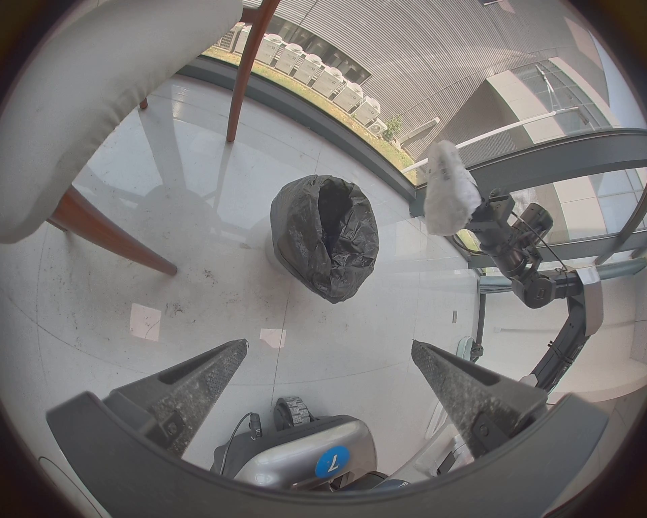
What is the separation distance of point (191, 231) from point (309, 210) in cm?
33.9

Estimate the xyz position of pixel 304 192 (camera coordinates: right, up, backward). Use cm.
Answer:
(-3.1, 11.1, -28.0)

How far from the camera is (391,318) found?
79.8 centimetres

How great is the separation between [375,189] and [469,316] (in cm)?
213.6

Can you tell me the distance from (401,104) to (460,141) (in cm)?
33.3

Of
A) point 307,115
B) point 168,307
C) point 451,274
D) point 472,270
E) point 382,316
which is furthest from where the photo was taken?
point 472,270

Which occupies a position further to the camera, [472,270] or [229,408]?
[472,270]

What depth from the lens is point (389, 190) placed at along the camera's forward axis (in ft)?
2.902

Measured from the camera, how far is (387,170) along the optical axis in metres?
0.804

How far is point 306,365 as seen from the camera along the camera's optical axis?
0.533 m

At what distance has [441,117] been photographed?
0.500m

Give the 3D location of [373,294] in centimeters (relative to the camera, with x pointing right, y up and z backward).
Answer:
(21.8, -15.4, -73.5)

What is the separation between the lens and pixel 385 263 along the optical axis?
2.624ft

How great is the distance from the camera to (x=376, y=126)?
0.635 metres

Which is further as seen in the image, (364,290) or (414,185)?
(414,185)

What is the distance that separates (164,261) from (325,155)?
0.658m

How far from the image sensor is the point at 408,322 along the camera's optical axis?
88.2cm

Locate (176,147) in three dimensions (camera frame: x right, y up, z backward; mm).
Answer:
(-425, 322, -358)

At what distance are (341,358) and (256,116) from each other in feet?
3.123

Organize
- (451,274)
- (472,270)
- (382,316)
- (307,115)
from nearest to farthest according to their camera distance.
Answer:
(307,115)
(382,316)
(451,274)
(472,270)

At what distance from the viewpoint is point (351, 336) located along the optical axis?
650 mm

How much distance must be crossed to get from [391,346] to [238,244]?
2.673ft

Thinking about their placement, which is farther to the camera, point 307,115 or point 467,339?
point 467,339
